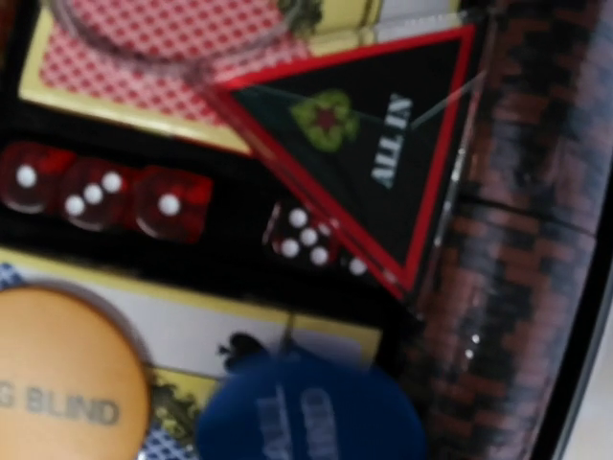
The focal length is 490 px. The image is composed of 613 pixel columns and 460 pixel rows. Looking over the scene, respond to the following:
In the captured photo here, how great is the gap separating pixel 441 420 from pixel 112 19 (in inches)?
4.26

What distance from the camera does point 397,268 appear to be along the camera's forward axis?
0.10 m

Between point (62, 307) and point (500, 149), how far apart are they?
97mm

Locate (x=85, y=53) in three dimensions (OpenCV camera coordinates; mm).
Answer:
(-45, -37, 93)

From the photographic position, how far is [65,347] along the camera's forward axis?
95 mm

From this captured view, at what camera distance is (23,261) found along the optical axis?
0.10 m

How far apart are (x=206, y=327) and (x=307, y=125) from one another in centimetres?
4.8

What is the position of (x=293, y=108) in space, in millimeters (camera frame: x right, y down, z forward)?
(-2, -25, 97)

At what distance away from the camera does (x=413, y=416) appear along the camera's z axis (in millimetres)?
87

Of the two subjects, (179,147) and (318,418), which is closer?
(318,418)

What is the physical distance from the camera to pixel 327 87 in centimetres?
9.7

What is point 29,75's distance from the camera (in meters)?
0.09

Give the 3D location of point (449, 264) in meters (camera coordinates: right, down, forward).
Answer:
(0.031, 0.007, 0.101)

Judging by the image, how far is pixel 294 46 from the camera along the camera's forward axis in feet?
0.32

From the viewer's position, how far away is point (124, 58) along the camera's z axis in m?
0.09

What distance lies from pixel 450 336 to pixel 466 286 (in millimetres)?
11

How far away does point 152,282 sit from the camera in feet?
0.33

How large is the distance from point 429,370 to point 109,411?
70 millimetres

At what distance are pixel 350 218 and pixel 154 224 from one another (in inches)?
1.63
